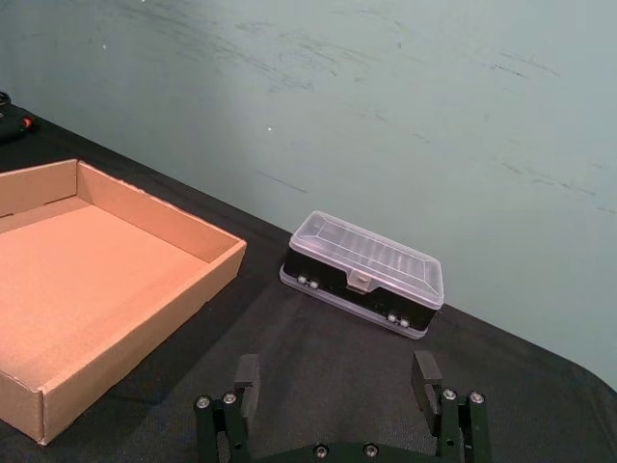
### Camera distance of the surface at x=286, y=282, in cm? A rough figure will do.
38 cm

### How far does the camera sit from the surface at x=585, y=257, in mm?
615 mm

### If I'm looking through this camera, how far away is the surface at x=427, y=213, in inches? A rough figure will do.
27 in

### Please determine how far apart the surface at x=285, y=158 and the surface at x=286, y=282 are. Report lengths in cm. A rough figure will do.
41 cm

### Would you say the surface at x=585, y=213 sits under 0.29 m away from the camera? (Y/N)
N

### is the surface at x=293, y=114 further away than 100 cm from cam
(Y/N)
N

